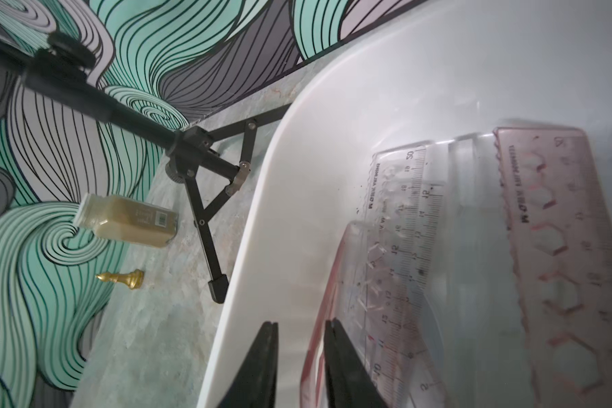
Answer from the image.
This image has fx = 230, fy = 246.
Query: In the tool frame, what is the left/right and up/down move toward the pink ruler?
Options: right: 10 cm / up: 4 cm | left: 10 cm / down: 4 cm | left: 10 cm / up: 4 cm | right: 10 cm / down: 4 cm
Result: right: 10 cm / up: 4 cm
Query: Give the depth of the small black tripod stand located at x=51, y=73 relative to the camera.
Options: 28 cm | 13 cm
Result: 13 cm
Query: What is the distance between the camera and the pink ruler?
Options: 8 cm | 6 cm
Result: 8 cm
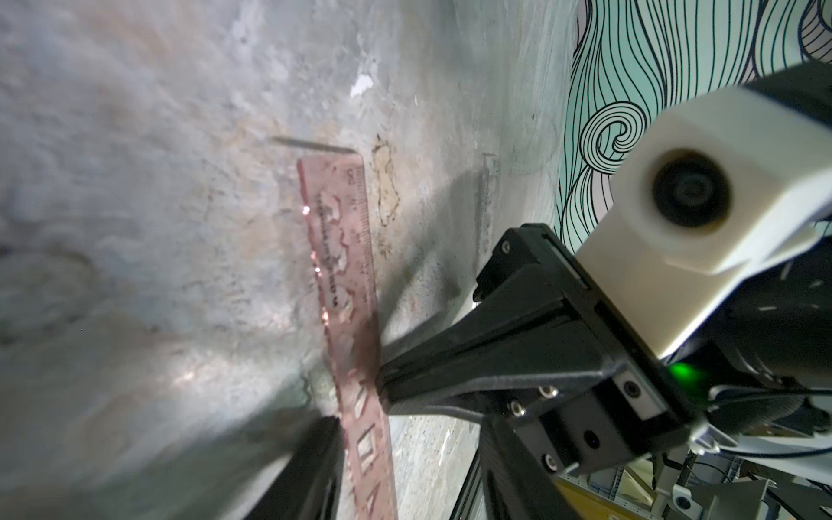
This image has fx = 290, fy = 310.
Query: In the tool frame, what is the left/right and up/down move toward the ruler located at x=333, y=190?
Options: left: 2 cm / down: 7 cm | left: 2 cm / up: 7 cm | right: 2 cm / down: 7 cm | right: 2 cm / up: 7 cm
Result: left: 2 cm / up: 7 cm
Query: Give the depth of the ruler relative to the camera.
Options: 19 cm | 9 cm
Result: 9 cm
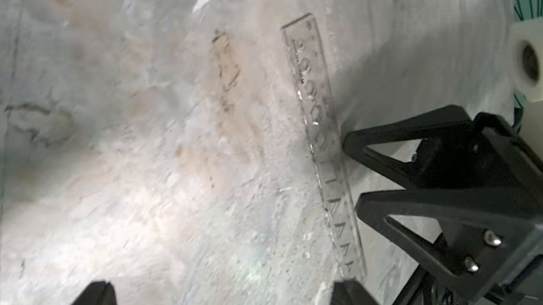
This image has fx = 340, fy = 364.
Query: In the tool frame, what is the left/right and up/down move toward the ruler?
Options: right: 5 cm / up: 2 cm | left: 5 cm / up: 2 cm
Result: right: 5 cm / up: 2 cm
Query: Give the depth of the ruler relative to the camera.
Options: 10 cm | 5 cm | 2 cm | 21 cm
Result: 21 cm
